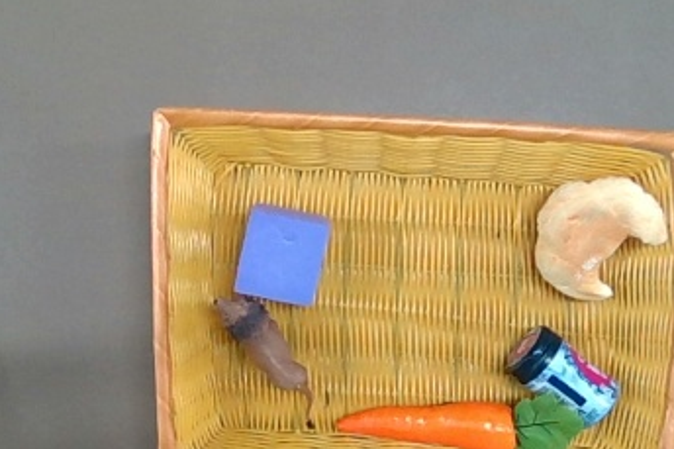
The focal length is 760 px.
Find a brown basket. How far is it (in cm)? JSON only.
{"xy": [432, 285], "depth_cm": 61.6}
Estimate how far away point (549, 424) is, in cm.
59.0
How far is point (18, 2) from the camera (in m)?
0.60
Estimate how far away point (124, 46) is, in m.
0.60
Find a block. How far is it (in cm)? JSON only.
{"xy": [287, 242], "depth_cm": 55.4}
